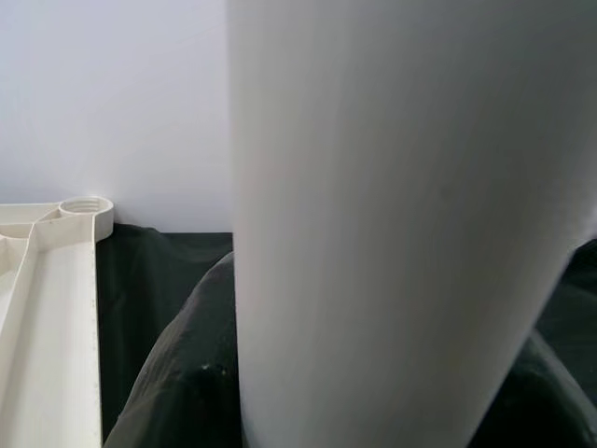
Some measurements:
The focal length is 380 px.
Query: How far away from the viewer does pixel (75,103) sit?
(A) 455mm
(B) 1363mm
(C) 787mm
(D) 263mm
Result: (A)
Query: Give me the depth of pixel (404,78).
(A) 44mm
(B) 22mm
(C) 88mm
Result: (A)
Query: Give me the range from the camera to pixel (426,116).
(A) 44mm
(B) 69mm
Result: (A)
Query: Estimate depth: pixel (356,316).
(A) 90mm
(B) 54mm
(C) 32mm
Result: (B)
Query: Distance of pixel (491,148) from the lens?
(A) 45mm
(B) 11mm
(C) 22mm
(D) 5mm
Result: (A)
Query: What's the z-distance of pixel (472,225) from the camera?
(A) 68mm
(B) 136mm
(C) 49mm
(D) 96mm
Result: (C)
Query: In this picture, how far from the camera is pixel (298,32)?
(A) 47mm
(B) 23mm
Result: (A)
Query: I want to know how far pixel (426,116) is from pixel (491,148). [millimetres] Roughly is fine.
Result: 9mm.
